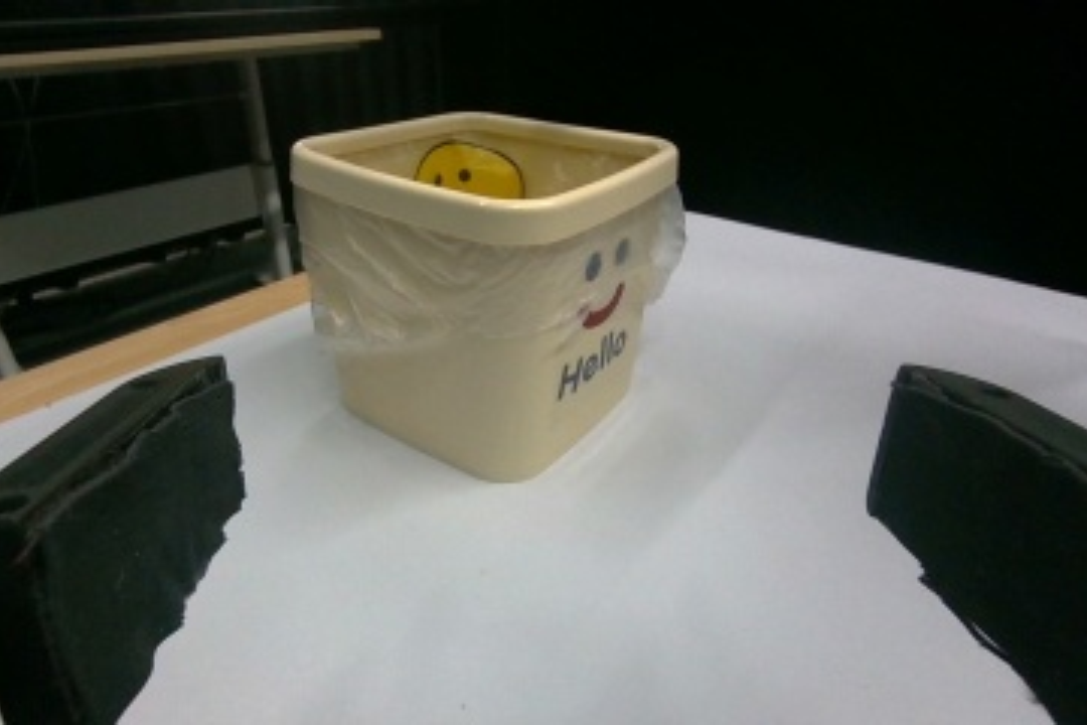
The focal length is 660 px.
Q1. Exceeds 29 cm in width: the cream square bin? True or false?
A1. false

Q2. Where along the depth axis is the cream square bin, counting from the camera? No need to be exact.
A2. about 28 cm

